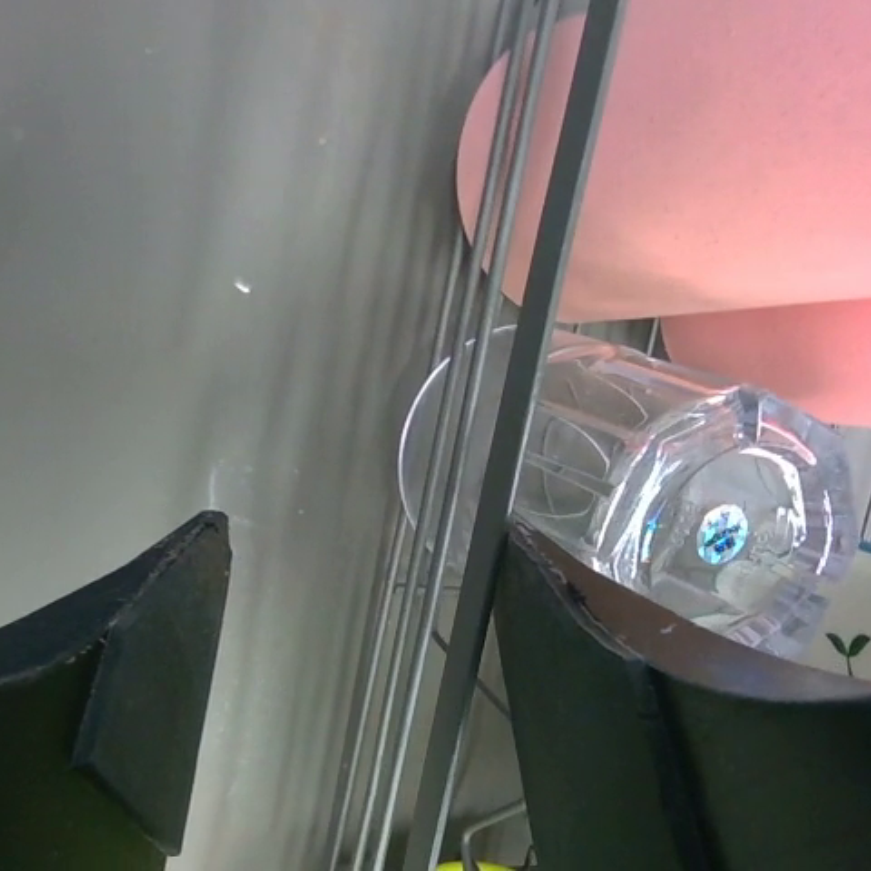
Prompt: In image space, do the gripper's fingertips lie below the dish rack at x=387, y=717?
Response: No.

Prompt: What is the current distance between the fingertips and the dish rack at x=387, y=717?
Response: 12.3 cm.

